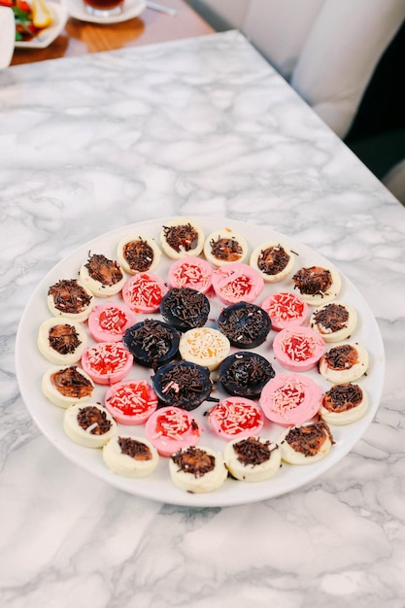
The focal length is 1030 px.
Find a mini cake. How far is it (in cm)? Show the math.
Position in the image: (290, 399)
Edges: (259, 403), (321, 394)
Size in pixels = sqrt((321 - 259)^2 + (403 - 394)^2) = 63 px
Actual size ≈ 5.1 cm
Depth = focal length * actual size / size in pixels = 1030 * 5.1 / 63 = 83.4 cm
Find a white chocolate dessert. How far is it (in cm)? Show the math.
Position in the image: (197, 469)
Edges: (169, 466), (227, 472)
Size in pixels = sqrt((227 - 169)^2 + (472 - 466)^2) = 58 px
Actual size ≈ 4.4 cm
Depth = focal length * actual size / size in pixels = 1030 * 4.4 / 58 = 78.1 cm
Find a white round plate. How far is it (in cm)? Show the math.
Position in the image: (161, 476)
Edges: (16, 359), (380, 391)
Size in pixels = sqrt((380 - 16)^2 + (391 - 359)^2) = 365 px
Actual size ≈ 29.1 cm
Depth = focal length * actual size / size in pixels = 1030 * 29.1 / 365 = 82.1 cm
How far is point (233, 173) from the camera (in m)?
1.13
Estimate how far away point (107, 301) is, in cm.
91.8
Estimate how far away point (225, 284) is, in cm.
92.1
